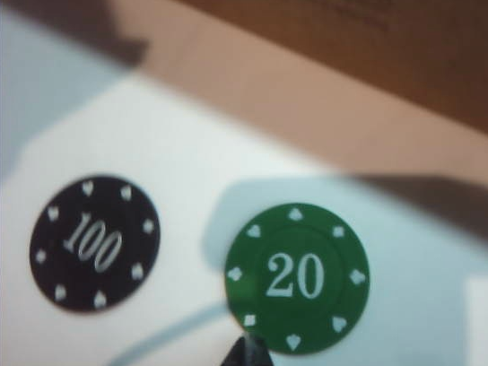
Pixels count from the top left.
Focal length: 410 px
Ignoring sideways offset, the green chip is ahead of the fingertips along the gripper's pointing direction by 2 cm.
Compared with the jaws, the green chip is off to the right.
